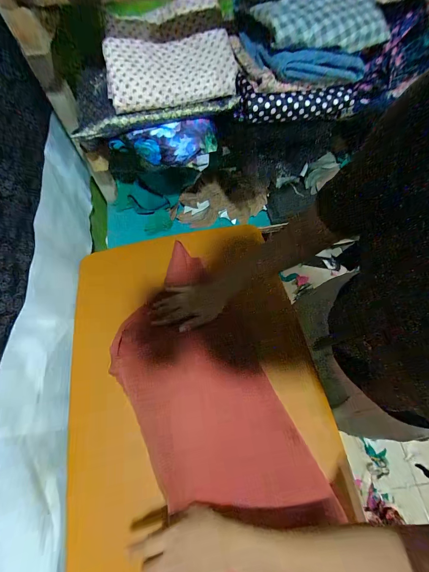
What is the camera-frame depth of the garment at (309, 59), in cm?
49.7
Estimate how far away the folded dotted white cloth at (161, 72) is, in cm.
49.8
